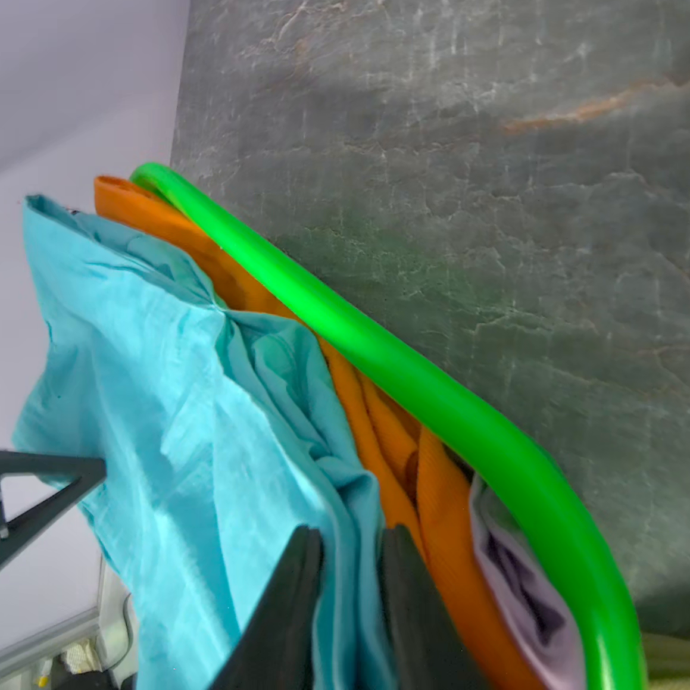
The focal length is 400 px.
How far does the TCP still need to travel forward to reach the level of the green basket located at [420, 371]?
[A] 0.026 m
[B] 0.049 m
[B] 0.049 m
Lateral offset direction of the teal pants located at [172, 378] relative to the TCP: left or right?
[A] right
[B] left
[B] left
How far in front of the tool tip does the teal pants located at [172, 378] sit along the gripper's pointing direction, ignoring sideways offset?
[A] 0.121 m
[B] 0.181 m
[A] 0.121 m
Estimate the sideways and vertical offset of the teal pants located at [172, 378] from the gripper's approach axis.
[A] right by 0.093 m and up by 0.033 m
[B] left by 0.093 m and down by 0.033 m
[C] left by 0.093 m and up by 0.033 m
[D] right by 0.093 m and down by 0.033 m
[B] left by 0.093 m and down by 0.033 m
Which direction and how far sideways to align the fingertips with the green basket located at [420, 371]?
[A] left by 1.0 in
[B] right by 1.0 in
[B] right by 1.0 in
